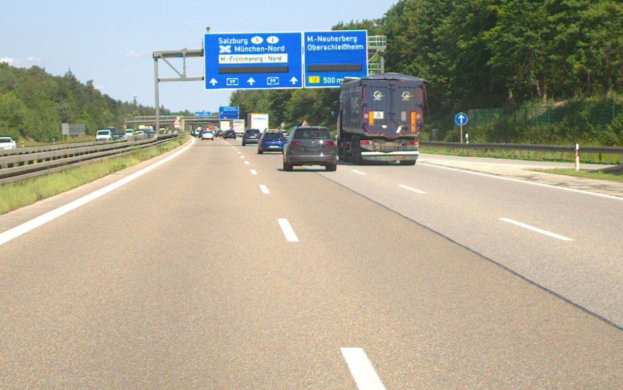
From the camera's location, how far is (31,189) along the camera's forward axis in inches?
1338

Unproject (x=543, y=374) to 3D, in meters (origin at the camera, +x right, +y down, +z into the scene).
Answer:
(1.43, 1.10, 10.89)

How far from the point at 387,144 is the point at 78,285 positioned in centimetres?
5667

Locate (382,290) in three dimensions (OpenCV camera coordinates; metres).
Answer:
(0.66, 0.88, 16.34)

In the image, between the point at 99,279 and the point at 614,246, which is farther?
the point at 614,246

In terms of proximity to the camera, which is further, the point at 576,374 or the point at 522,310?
the point at 522,310

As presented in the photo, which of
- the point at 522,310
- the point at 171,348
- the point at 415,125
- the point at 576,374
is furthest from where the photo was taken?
the point at 415,125

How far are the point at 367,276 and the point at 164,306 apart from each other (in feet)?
11.1

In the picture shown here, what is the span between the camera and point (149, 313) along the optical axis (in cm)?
1429

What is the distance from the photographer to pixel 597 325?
13.6 m

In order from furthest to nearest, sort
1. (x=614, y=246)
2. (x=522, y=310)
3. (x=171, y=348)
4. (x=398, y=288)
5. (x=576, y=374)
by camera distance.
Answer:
(x=614, y=246), (x=398, y=288), (x=522, y=310), (x=171, y=348), (x=576, y=374)

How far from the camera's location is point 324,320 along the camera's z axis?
13.8 meters

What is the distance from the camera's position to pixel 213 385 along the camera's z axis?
10464mm

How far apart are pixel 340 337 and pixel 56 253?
336 inches

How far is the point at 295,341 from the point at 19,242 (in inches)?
428

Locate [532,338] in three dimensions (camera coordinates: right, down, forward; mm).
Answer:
(1605, 1031, 12841)

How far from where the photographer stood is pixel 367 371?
36.0ft

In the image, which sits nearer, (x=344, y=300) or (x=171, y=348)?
(x=171, y=348)

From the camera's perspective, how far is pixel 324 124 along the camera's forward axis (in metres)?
61.6

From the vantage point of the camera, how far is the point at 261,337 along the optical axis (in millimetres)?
12615

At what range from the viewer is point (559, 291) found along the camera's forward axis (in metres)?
16.3

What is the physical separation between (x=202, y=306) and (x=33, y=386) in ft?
15.0

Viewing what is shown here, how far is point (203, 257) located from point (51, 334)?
7.31 meters
